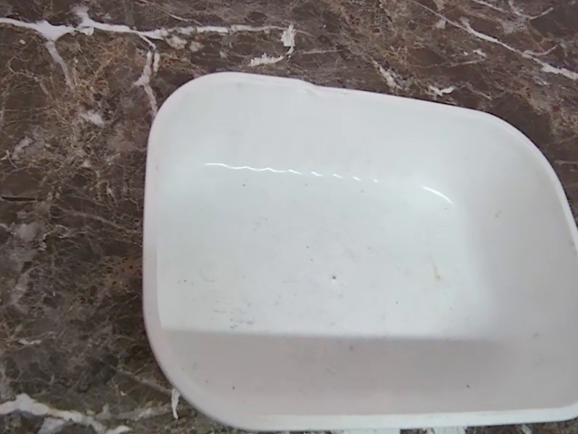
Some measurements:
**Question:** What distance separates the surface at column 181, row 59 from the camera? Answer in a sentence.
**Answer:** Along the camera's viewing axis, the surface at column 181, row 59 is 31.9 centimetres out.

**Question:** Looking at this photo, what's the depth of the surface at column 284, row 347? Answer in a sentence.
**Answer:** In camera coordinates, the surface at column 284, row 347 has a depth of 26.0 centimetres.

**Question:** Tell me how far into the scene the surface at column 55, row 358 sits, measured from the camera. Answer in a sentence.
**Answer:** The range from the camera to the surface at column 55, row 358 is 21.7 centimetres.

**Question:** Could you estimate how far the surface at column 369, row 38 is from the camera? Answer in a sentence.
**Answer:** Judging by eye, the surface at column 369, row 38 is 39.7 centimetres from the camera.

